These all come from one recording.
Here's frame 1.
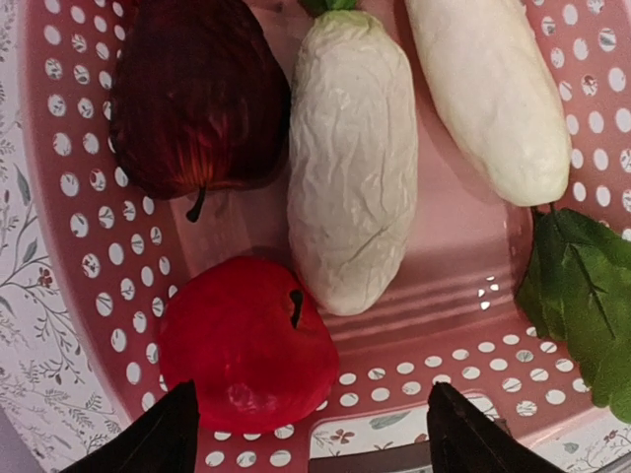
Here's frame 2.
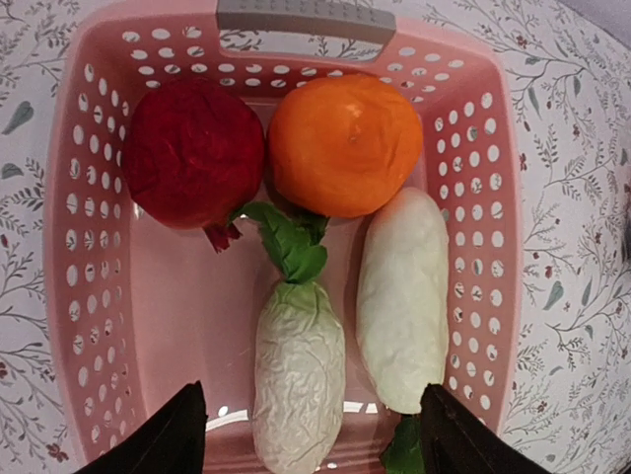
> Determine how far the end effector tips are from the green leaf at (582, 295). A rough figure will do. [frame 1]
11 centimetres
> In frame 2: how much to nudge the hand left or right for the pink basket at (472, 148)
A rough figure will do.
right by 9 centimetres
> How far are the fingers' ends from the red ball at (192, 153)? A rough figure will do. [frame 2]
10 centimetres
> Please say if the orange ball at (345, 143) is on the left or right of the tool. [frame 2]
right
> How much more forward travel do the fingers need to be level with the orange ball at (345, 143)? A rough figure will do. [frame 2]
9 centimetres
